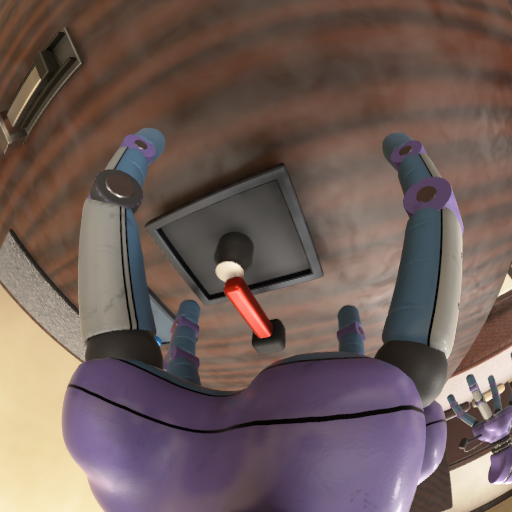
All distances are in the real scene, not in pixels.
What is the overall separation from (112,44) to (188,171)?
0.463 ft

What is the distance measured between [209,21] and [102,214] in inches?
6.35

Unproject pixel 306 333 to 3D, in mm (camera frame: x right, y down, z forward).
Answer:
(71, 108, 308)

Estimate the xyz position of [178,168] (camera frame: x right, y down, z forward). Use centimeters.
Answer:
(-6.6, -7.4, 18.0)

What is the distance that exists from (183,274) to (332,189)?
0.517 feet

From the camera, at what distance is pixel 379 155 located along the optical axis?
159 millimetres

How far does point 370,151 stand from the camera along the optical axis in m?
0.158

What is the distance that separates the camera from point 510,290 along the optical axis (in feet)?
3.191

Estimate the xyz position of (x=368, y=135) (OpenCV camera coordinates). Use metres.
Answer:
(0.088, -0.094, 0.151)

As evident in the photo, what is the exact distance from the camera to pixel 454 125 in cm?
12.8

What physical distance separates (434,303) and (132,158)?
0.125 metres

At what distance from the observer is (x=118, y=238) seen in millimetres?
63

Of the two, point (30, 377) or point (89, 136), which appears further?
point (30, 377)

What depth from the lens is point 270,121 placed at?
153 mm

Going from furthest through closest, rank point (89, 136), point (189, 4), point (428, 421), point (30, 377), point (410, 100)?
point (30, 377) > point (89, 136) > point (410, 100) > point (189, 4) > point (428, 421)

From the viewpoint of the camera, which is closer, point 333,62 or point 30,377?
point 333,62

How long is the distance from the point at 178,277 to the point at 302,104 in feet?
0.711

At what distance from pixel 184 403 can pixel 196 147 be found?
176mm

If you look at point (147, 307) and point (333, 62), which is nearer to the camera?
point (147, 307)

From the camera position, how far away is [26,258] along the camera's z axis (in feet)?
0.841

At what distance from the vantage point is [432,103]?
122 mm

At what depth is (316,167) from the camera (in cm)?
17.2

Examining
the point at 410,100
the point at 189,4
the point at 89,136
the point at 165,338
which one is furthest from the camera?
the point at 165,338
